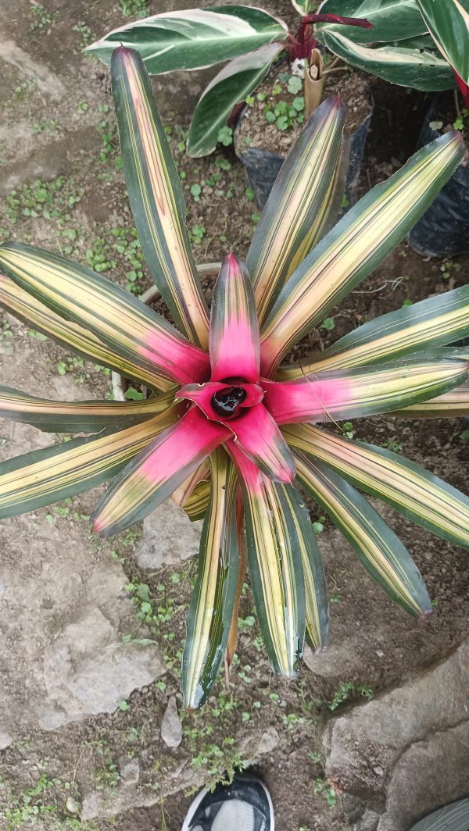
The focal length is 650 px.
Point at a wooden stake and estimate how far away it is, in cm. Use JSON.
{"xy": [313, 82], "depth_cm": 64.2}
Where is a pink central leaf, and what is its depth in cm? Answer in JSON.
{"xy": [234, 325], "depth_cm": 49.4}
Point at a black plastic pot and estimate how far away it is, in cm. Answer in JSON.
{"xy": [273, 161], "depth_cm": 78.2}
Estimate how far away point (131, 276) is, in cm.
95.1
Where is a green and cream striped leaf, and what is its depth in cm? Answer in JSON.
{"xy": [155, 197], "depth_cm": 55.3}
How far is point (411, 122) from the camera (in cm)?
89.1
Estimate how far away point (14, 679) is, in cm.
98.8
